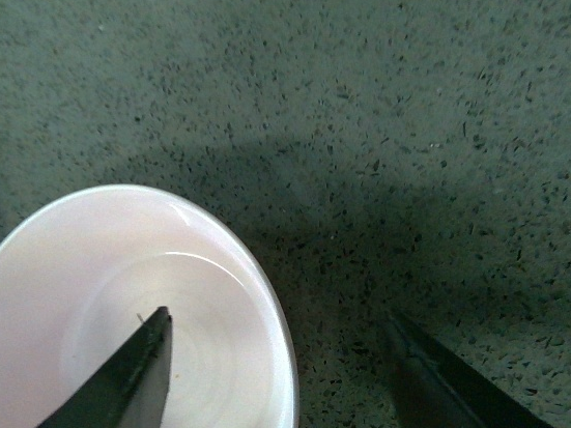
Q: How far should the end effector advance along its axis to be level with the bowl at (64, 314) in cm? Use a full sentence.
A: Depth-wise, along the approach, the bowl at (64, 314) lies in front of the fingers by 4.8 centimeters.
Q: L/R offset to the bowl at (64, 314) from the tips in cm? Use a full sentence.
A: Seen from the wrist camera, the bowl at (64, 314) is offset from the fingertips by 7.8 centimeters left.
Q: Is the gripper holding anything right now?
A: No, nothing is clearly held between the two dark fingertips.
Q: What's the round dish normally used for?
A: Holding or serving food.
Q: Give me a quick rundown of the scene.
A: A pale, whitish round dish sits at the lower left, partly cut off by the frame, on a dark grey-green speckled surface. Two blurry dark gripper fingertips show at the bottom, one of them over the dish. The rest of the surface in view looks clear.
